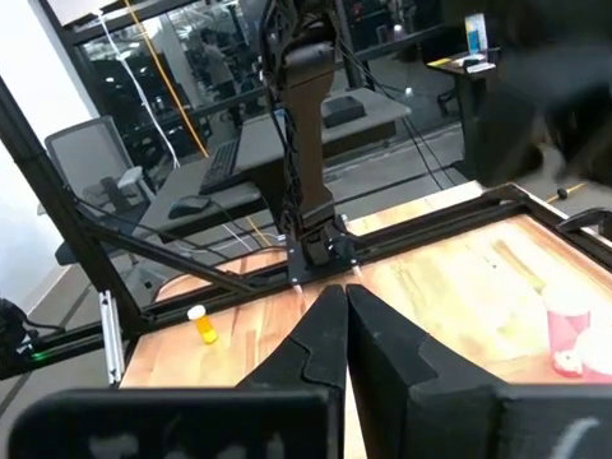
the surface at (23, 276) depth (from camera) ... 282 cm
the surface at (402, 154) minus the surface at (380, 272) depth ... 288 cm
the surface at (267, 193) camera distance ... 107 cm
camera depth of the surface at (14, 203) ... 277 cm
